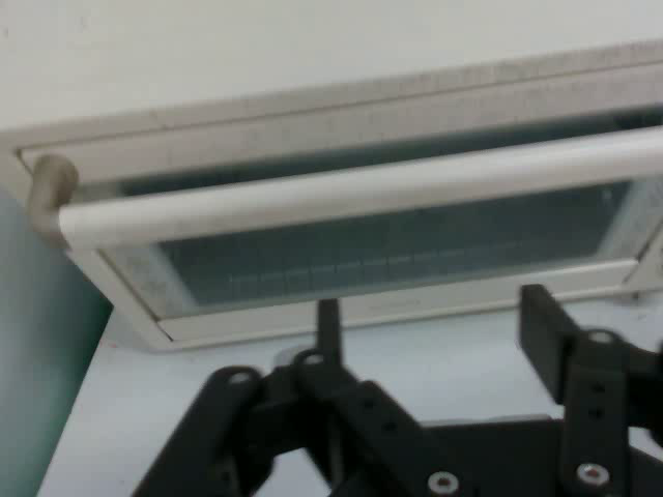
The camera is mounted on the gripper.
* **the handle seen at (352, 192) camera distance:** 11.5 inches.
* **the surface at (303, 22) vs the surface at (207, 463) farther:** The surface at (303, 22).
* **Euclidean distance the surface at (207, 463) to the handle seen at (352, 192):** 7.8 inches.
